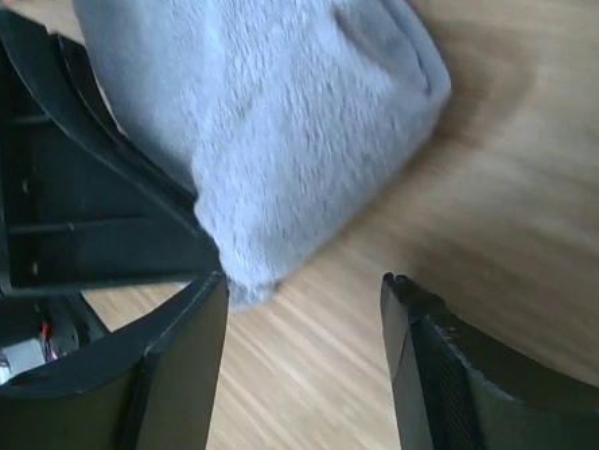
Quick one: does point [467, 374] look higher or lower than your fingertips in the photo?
Lower.
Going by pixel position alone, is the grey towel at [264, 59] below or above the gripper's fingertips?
Above.
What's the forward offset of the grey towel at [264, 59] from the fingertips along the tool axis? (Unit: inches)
About 1.9 inches.
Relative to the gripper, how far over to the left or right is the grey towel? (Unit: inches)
Left 0.4 inches.
